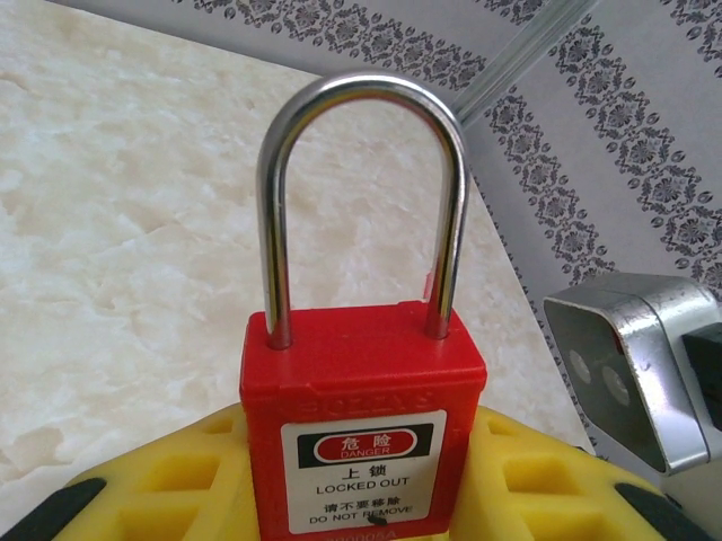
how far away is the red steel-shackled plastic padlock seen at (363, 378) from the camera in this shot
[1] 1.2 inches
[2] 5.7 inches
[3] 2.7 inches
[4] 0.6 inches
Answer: [3]
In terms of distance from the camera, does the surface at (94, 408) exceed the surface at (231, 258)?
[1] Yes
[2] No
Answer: [2]
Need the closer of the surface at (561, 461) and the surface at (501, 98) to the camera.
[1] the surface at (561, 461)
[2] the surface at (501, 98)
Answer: [1]
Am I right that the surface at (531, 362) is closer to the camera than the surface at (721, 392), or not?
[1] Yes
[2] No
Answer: [2]
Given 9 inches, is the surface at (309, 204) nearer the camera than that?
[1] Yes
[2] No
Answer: [2]
